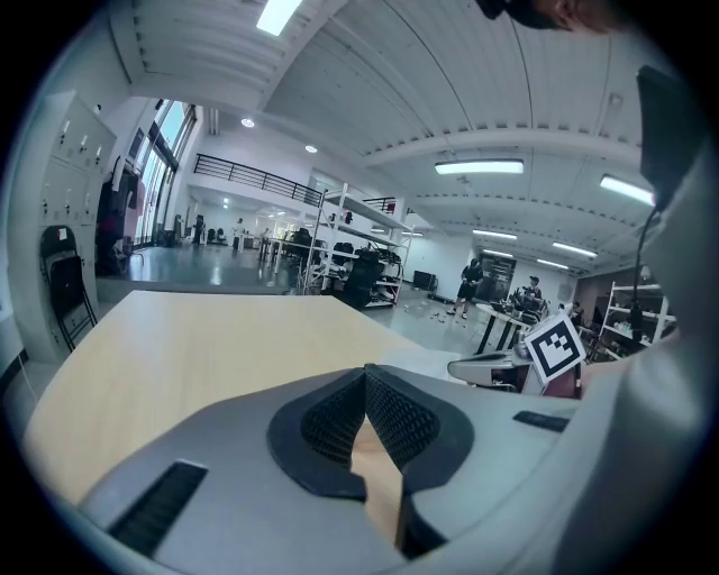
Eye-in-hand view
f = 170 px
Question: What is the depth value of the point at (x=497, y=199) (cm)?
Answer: Depth: 259.4 centimeters.

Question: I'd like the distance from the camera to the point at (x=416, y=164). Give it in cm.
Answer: The depth is 248.0 centimeters.

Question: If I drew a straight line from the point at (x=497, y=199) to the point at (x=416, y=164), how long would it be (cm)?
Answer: Looks like 178.4 centimeters.

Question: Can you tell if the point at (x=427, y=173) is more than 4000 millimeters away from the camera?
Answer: No.

